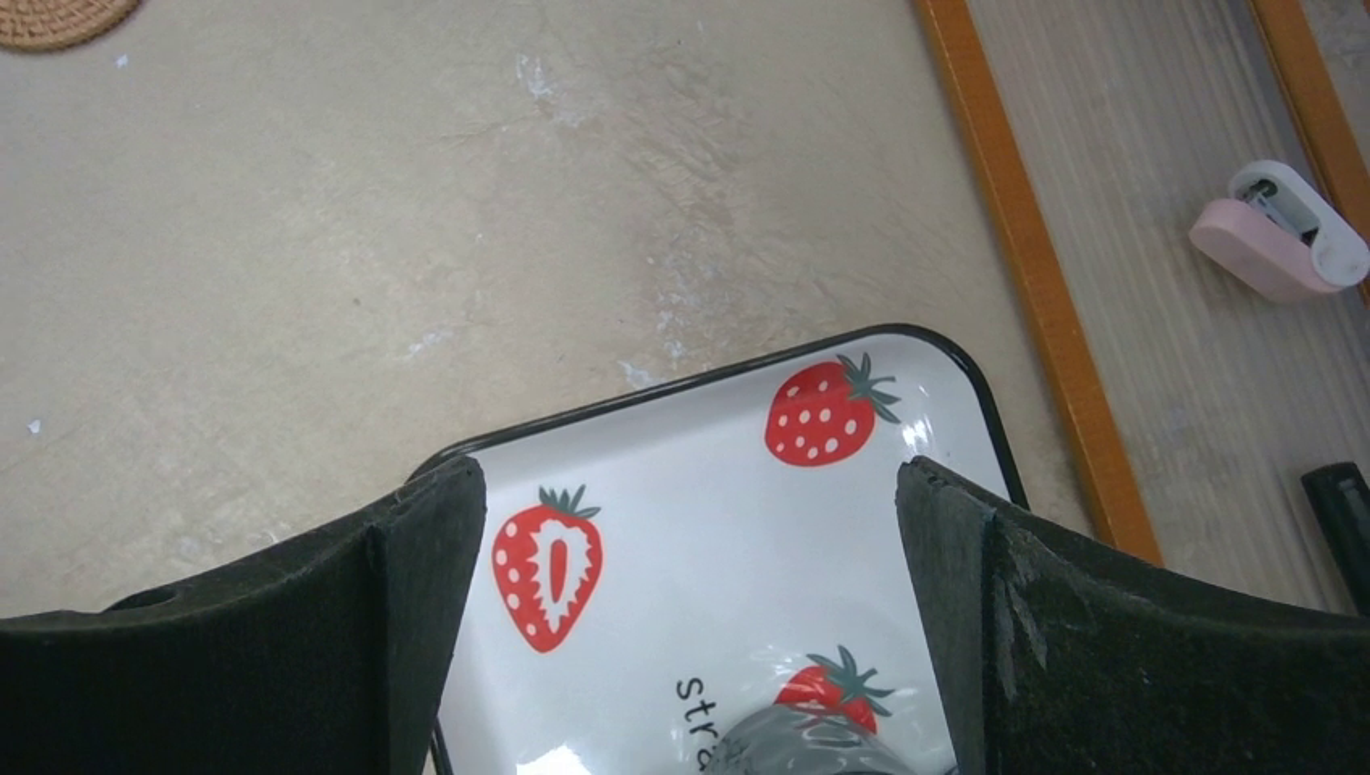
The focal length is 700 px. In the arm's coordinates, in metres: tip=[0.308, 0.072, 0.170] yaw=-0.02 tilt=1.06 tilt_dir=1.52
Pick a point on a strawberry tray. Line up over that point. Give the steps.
Strawberry tray: pixel (692, 588)
Going straight down, the gripper lands at: (672, 494)
Offset right in the image ≈ 0.009 m
Offset up in the image ≈ -0.041 m
Image right, in the arm's axes = (cos(yaw), sin(yaw)) = (cos(-0.02), sin(-0.02)) = (1.000, -0.020)
Image up, in the arm's axes = (-sin(yaw), cos(yaw)) = (0.020, 1.000)
Move = offset right × image right + offset up × image up = 0.009 × (1.000, -0.020) + (-0.041) × (0.020, 1.000) = (0.008, -0.041) m
Target = tip + move = (0.308, 0.072) + (0.008, -0.041) = (0.316, 0.031) m
Length of the move = √(0.008² + (-0.041)²) = 0.042 m
Lined up before the move (within 0.02 m)? 0.042 ≥ 0.02, so no
